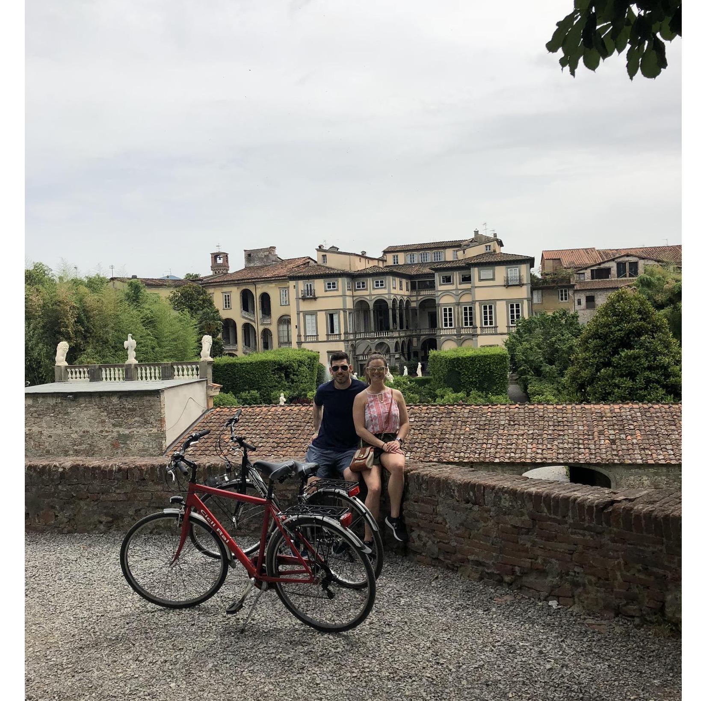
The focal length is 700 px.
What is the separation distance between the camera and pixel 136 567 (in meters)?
4.11

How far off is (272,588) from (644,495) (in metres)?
2.06

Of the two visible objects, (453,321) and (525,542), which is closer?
(525,542)

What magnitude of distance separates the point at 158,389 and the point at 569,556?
2222 cm

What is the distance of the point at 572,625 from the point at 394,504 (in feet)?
4.54

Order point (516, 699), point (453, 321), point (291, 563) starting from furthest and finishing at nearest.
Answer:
point (453, 321) → point (291, 563) → point (516, 699)

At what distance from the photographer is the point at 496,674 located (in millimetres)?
3127

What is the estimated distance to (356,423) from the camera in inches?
180

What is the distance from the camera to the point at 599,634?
3.48 metres

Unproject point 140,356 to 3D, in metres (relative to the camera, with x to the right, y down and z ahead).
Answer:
(-14.13, 0.43, 47.19)

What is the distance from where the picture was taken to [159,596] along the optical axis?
414 centimetres

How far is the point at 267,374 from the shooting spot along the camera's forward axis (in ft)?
135

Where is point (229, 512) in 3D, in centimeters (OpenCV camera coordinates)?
(-76, 102, 440)

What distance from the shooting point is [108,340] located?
1716 inches

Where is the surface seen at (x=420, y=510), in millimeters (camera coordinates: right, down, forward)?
(466, 1062, 4645)

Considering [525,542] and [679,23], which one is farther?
[525,542]

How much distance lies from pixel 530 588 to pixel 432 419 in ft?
56.3

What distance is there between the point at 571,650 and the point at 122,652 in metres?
2.22

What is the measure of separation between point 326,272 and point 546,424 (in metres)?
41.9

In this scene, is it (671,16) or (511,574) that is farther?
(511,574)

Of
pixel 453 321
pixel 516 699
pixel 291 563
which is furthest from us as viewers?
pixel 453 321

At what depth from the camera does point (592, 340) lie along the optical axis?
82.7ft

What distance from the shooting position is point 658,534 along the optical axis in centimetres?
342
